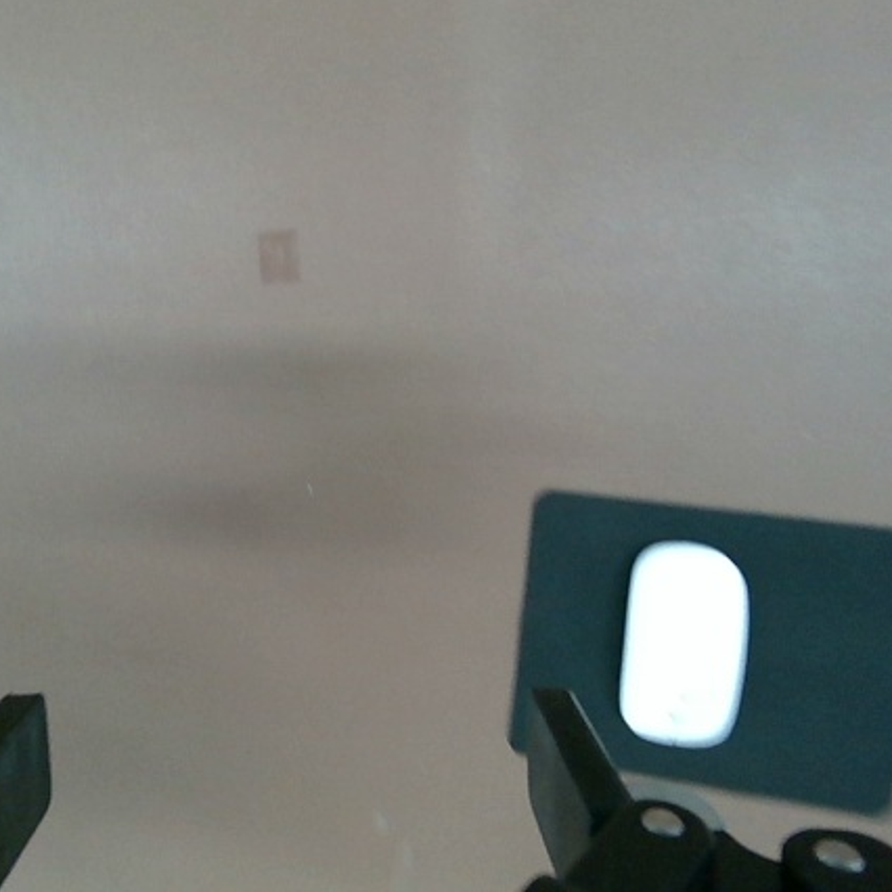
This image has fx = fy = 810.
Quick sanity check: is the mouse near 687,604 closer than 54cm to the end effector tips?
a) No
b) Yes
b)
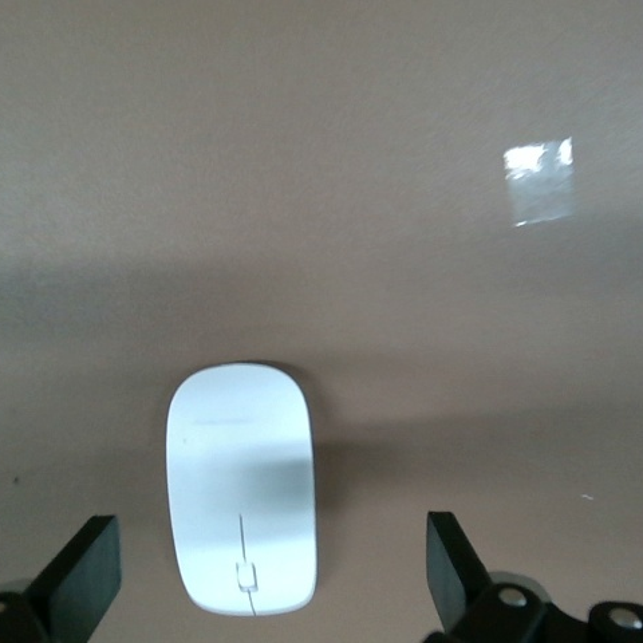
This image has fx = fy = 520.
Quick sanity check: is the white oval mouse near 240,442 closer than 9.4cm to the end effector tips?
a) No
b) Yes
b)
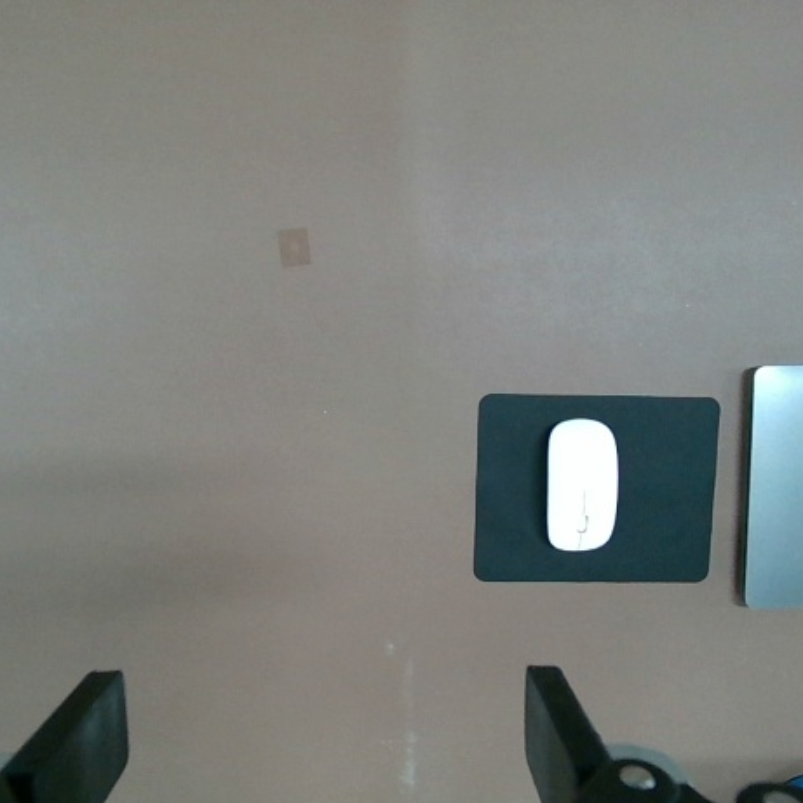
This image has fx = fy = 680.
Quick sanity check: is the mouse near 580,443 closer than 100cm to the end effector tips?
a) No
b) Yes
b)
